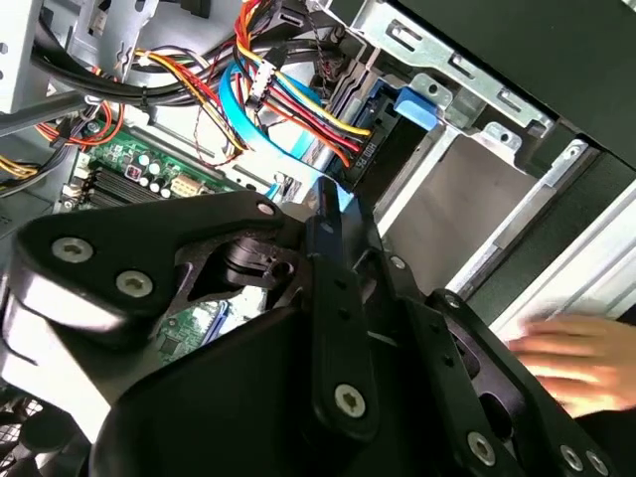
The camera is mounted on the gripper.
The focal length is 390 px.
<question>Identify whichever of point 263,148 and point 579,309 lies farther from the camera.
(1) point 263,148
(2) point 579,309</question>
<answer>2</answer>
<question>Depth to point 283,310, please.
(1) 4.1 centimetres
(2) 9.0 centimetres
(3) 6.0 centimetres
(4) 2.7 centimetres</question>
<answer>2</answer>
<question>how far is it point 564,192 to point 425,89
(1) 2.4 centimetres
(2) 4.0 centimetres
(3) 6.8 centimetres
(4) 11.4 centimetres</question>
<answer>3</answer>
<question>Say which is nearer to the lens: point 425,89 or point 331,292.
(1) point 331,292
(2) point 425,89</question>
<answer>1</answer>
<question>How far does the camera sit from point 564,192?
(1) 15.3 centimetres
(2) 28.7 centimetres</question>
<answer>1</answer>
